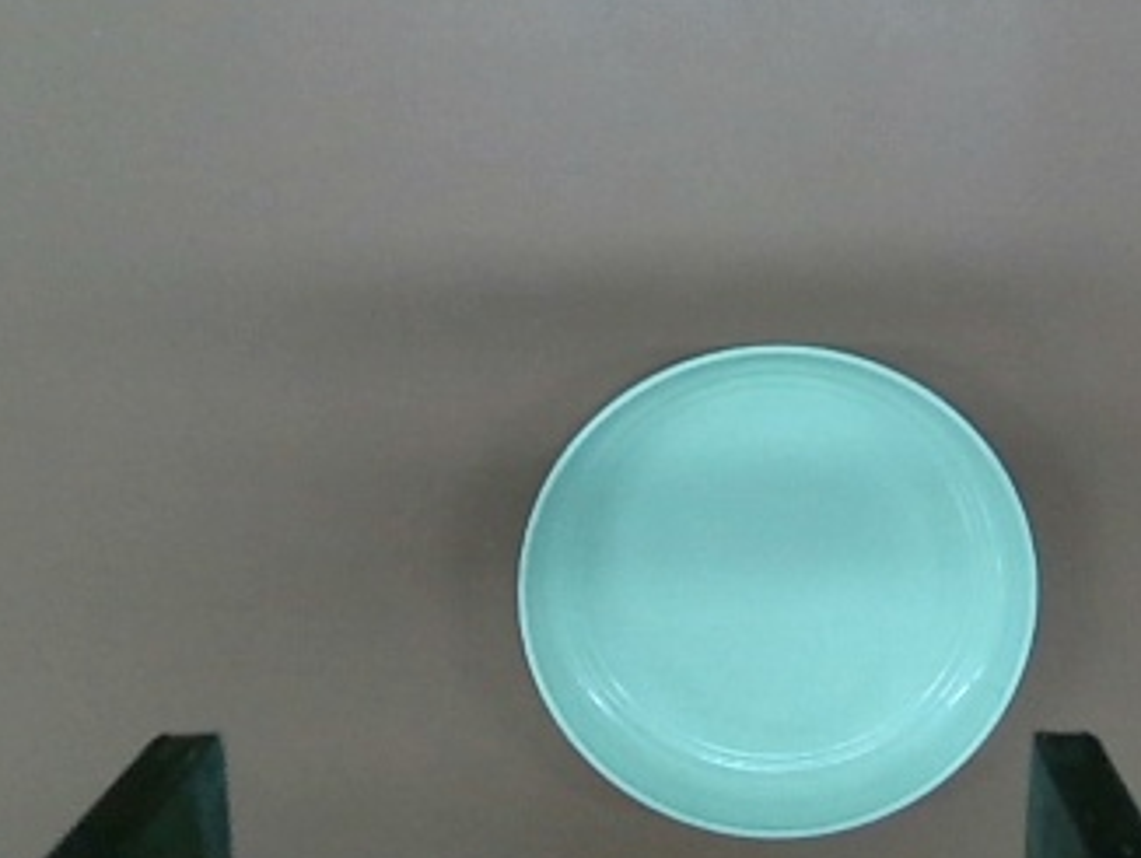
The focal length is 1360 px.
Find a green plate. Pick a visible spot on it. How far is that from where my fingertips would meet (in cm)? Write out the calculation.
Where the fingertips would meet: at (632, 763), depth ~ 16.4 cm
Green plate: at (782, 551), depth ~ 53.8 cm
Ahead = object depth - fingertip depth = 53.8 - 16.4 = 37.4 cm
Right of the fingertips ~ 3.6 cm
Down from the fingertips ~ 5.7 cm
Straight-line distance = sqrt(ahead**2 + right**2 + down**2) = sqrt(37.4**2 + 3.6**2 + 5.7**2) = 38.0 cm
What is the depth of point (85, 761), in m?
0.56
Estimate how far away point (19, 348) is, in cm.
53.2
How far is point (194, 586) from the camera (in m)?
0.55
